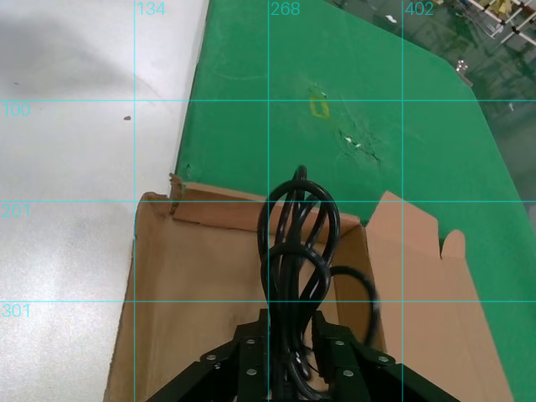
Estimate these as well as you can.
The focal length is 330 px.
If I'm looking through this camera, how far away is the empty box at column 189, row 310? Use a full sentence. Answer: Relative to the camera, the empty box at column 189, row 310 sits at a depth of 26.9 centimetres.
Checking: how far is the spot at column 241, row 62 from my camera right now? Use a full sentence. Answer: From the lens, the spot at column 241, row 62 is about 44.3 centimetres away.
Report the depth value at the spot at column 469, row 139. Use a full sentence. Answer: The distance from the camera to the spot at column 469, row 139 comes out to 62.0 centimetres.
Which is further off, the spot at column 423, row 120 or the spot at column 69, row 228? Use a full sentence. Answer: Between the spot at column 69, row 228 and the spot at column 423, row 120, the one that lies farther from the camera is the spot at column 423, row 120.
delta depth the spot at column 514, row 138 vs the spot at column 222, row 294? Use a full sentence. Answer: Seen from the camera, the spot at column 514, row 138 lies further off than the spot at column 222, row 294 by about 255.3 centimetres.
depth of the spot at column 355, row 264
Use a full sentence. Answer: The distance from the camera to the spot at column 355, row 264 comes out to 32.3 centimetres.
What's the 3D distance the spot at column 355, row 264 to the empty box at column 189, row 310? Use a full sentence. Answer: The Euclidean distance from the spot at column 355, row 264 to the empty box at column 189, row 310 measures 16.2 centimetres.
